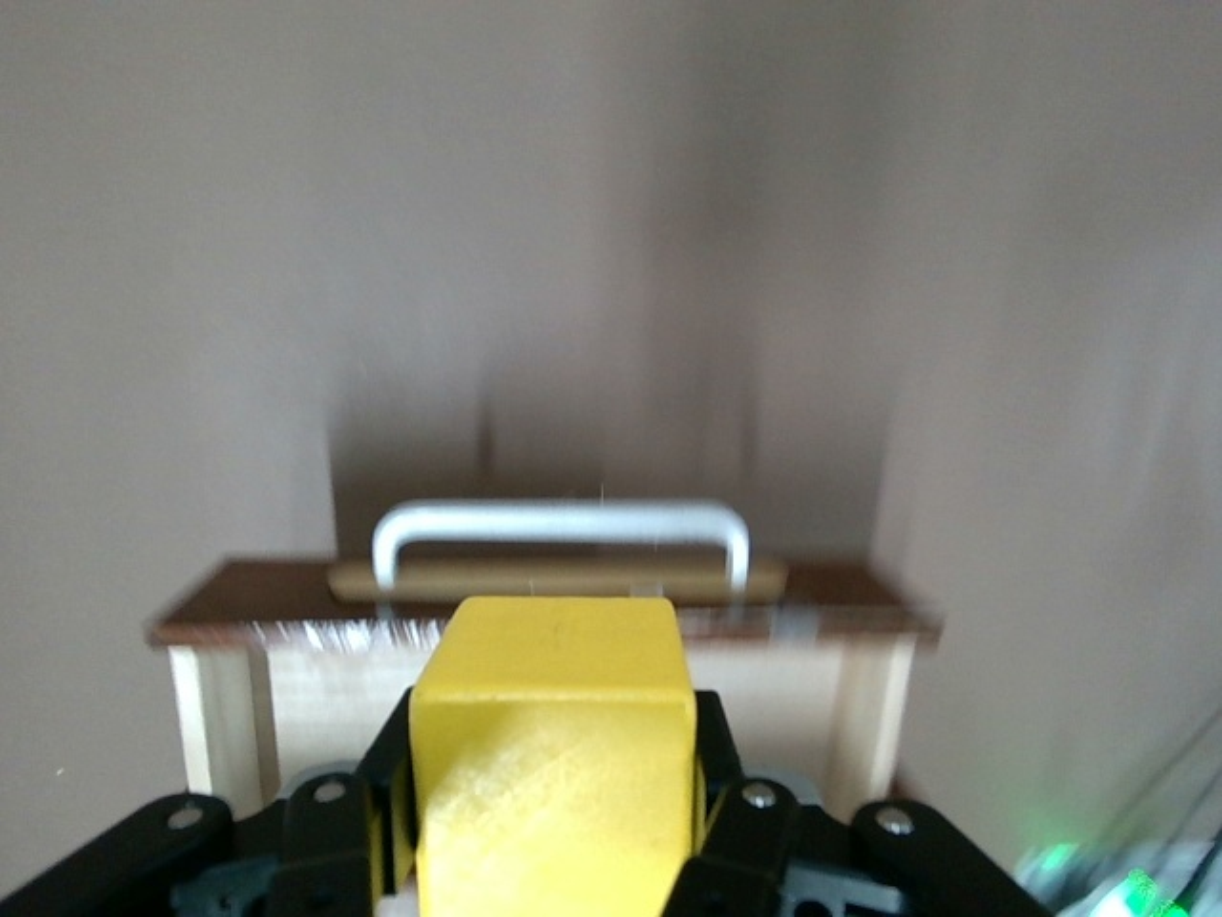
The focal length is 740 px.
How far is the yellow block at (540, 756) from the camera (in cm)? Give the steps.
Real span ≈ 5.1 cm
Edges: (413, 756), (697, 756)
Apparent span = 697 − 413 = 284 px
Depth = focal length × real span ÷ apparent span = 740 × 5.1 ÷ 284 = 13.3 cm
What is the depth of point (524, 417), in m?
0.466
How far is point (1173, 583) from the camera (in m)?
0.552
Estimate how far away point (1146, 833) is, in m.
0.625
